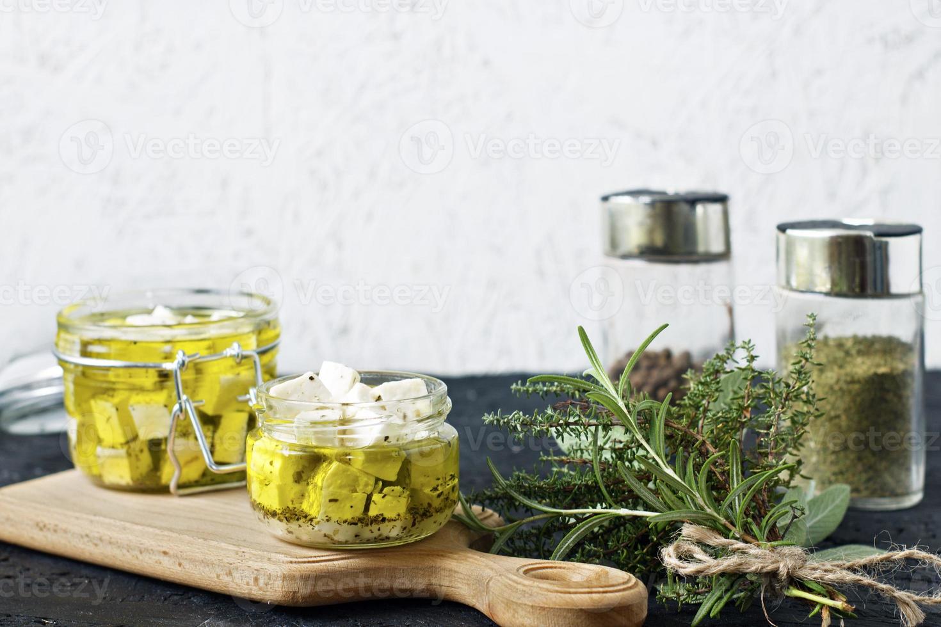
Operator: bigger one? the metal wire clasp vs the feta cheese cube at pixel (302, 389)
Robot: The metal wire clasp wins.
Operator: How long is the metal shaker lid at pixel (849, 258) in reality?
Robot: 58mm, roughly.
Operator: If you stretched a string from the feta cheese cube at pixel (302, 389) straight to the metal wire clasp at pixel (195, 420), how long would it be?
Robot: It comes to 75mm.
